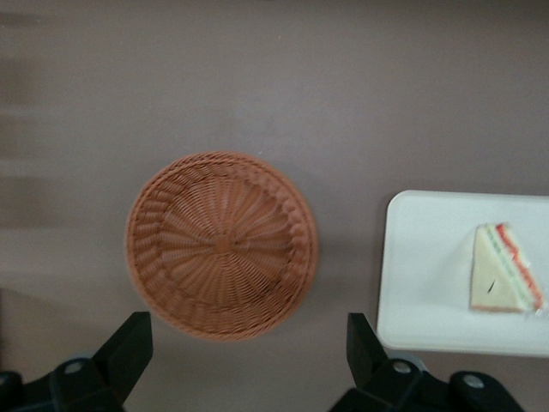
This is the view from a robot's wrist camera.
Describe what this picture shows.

A round reddish-brown woven basket sits on a grey surface beside a white tray holding a wedge-shaped sandwich, with black gripper parts at the bottom edge.

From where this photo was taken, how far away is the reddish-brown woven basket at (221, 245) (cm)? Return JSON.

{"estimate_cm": 54.2}

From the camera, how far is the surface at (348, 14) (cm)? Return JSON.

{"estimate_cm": 51.4}

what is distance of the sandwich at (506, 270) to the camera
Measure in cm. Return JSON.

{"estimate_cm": 48.9}

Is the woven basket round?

Yes, it's round.

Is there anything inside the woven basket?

No, the basket is empty.

